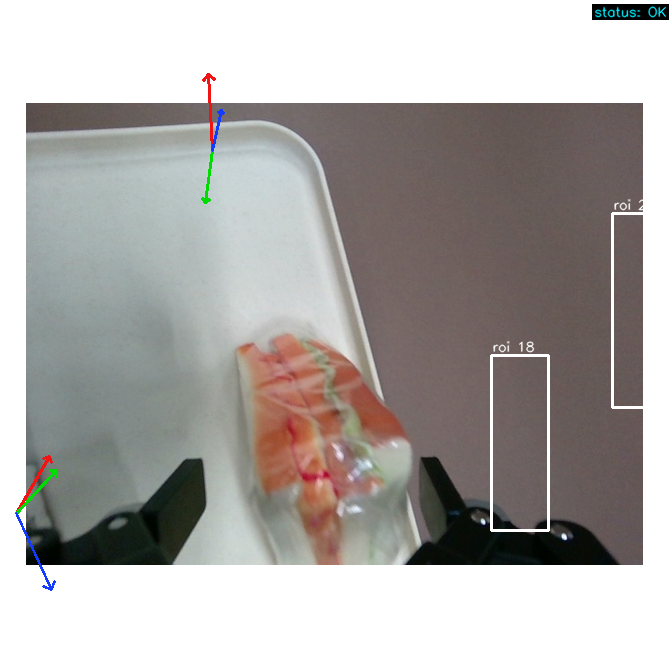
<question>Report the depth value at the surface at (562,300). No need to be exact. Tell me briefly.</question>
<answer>Approximately 0.27 meters.</answer>
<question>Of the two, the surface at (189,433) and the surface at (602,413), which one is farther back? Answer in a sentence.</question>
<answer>The farther one is the surface at (602,413).</answer>
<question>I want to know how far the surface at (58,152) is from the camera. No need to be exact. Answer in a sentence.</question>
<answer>That's 0.19 meters.</answer>
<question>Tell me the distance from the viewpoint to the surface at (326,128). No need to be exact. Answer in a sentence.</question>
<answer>The surface at (326,128) sits about 0.23 meters away.</answer>
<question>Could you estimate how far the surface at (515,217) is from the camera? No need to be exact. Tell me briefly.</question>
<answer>0.27 meters.</answer>
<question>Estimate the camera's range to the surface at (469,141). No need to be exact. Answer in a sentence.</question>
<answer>I'd say 0.26 meters.</answer>
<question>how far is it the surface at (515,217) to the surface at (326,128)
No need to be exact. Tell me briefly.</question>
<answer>About 0.15 meters, straight-line.</answer>
